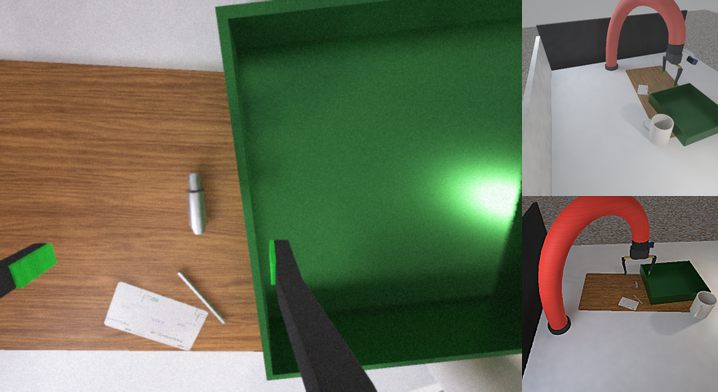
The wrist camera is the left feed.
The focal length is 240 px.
does the tool need to go right to center on the bin
a: No
b: Yes
b

How far is the card beyond where the jaws currently end, along the gripper axis?
a: 0.076 metres
b: 0.037 metres
a

Work out how far the gripper fingertips are from the plug.
a: 0.063 metres
b: 0.031 metres
a

